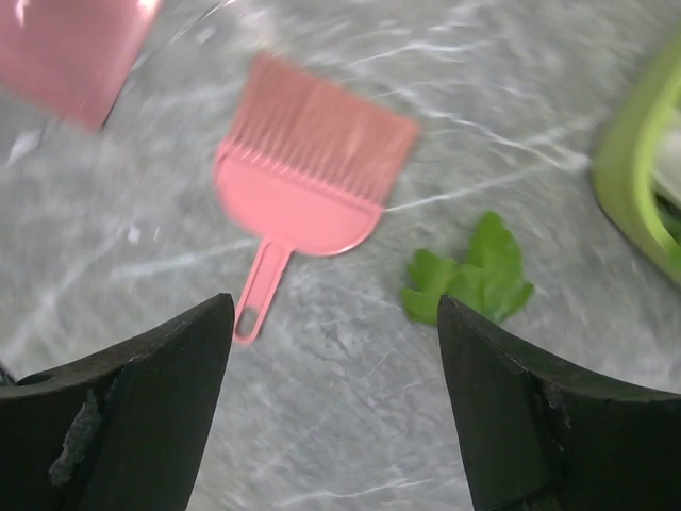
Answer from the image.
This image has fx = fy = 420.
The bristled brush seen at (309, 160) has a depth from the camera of twenty-nine centimetres.
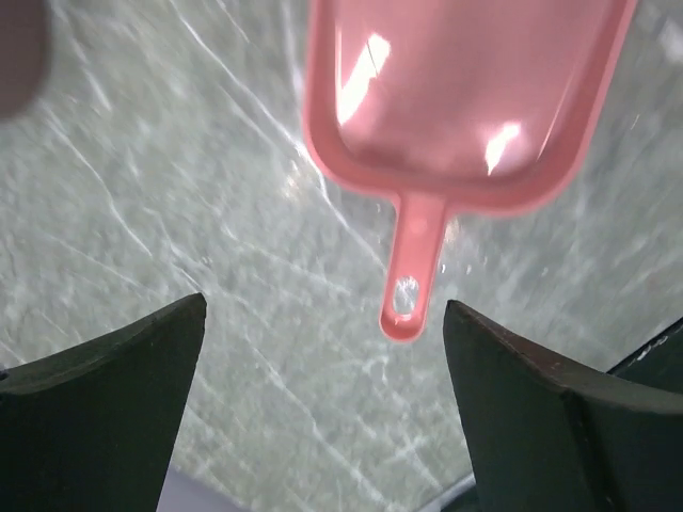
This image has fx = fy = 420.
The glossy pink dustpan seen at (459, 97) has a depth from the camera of twenty-two centimetres.
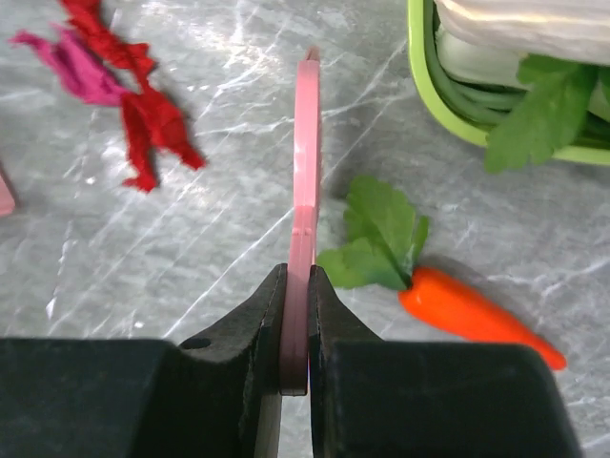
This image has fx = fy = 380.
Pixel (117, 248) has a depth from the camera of thirty-four centimetres.
